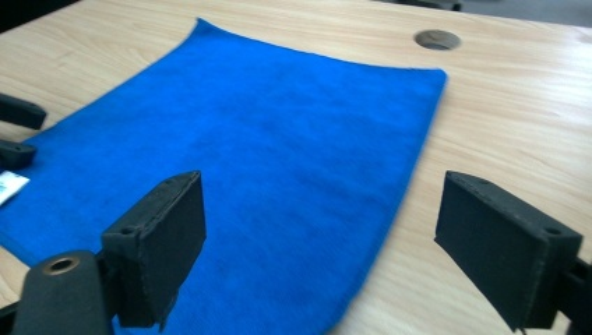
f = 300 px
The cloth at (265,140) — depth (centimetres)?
24.5 cm
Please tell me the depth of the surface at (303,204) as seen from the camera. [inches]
8.0 in
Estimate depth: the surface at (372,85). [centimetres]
28.5 cm
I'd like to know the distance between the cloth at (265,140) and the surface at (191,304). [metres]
0.130 m
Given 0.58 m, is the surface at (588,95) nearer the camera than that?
yes
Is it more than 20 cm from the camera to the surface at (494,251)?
no
